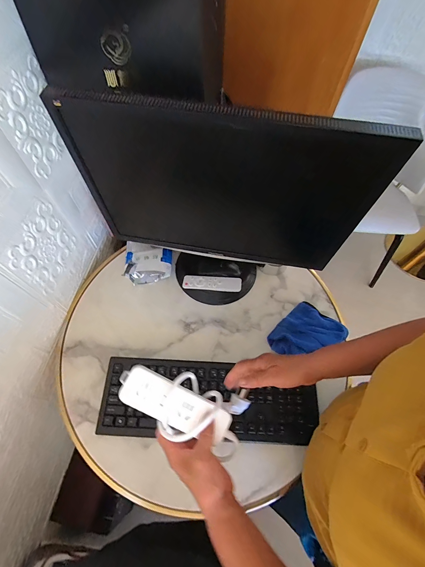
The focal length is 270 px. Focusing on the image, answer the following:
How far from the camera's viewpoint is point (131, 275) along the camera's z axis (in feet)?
2.224

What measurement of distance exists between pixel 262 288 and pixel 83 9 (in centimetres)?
62.1

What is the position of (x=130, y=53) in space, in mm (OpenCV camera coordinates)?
(-135, -379, 441)

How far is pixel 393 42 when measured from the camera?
3.690 feet

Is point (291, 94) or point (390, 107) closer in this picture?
point (291, 94)

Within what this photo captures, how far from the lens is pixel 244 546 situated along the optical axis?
1.038 feet

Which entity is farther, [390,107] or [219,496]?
[390,107]

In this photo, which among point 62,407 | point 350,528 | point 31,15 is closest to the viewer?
point 350,528

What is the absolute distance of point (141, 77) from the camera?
18.64 inches

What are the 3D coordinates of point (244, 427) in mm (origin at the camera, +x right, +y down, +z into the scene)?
(65, 289, 535)

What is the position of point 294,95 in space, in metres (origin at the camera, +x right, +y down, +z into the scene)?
(0.289, -0.661, 0.938)

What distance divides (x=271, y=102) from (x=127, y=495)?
1273 millimetres

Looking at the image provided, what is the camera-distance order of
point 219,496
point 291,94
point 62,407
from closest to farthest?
1. point 219,496
2. point 62,407
3. point 291,94

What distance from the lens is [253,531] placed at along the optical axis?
1.096 ft

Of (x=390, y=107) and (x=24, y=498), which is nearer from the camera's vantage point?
(x=24, y=498)

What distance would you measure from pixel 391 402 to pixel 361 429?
0.044 metres

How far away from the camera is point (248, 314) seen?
0.675 metres

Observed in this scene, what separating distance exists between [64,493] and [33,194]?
2.782 feet

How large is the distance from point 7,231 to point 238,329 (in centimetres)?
50.5

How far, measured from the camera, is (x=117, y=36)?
1.384 ft

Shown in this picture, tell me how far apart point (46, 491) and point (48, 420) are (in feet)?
0.724

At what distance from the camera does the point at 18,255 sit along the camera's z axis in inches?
19.26

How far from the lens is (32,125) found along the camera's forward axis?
475 mm
